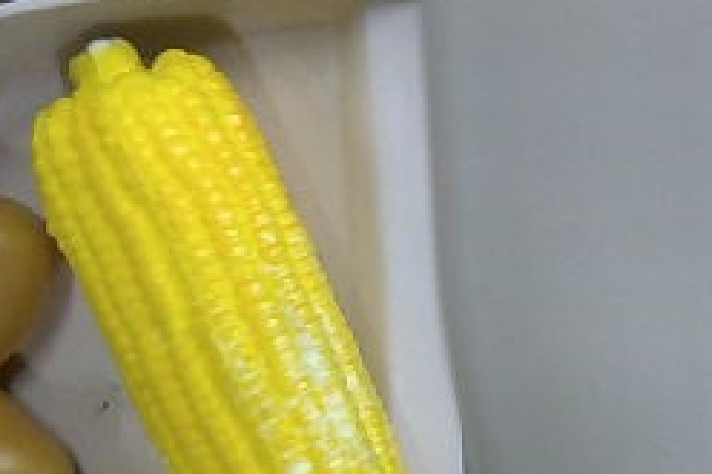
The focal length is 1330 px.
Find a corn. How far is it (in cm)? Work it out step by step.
Position in the image: (173, 216)
Opposite edges: (174, 472), (368, 379)
Apparent size = √((368 - 174)² + (472 - 379)²) = 215 px
Real size ≈ 4.6 cm
Depth = focal length × real size / apparent size = 1330 × 4.6 / 215 = 28.5 cm
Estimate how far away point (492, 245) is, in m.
0.10
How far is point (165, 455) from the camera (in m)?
0.29
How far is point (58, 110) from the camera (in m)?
0.29
